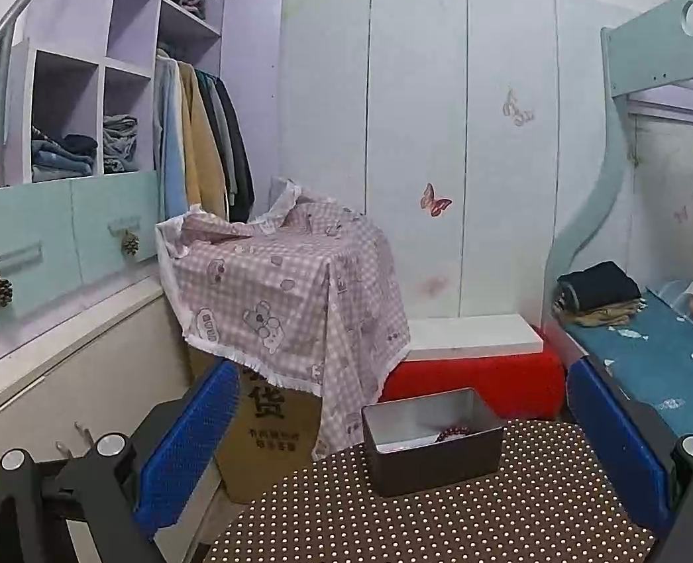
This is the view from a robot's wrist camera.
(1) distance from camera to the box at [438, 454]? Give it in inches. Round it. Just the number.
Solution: 16
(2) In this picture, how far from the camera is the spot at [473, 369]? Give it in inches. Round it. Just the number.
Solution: 55
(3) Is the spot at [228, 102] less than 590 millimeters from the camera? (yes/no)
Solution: No
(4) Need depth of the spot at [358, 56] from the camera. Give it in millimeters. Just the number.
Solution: 1472
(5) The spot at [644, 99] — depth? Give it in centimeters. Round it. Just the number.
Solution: 131
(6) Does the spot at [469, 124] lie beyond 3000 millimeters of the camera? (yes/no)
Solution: No
